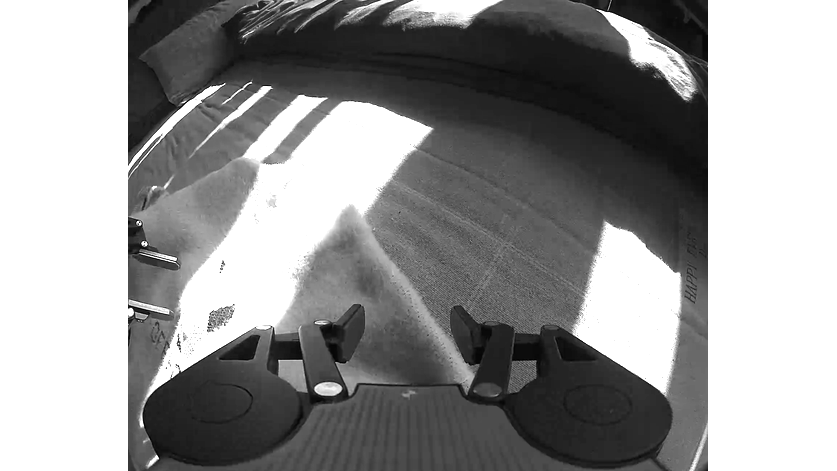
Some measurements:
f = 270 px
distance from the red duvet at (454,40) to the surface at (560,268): 383 mm
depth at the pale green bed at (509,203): 245 mm
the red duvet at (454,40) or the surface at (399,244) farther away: The red duvet at (454,40)
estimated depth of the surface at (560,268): 210 mm
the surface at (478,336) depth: 98 mm
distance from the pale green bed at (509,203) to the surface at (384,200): 120 mm
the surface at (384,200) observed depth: 261 mm
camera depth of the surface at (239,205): 277 mm
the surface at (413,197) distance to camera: 259 mm
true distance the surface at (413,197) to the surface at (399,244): 53 mm
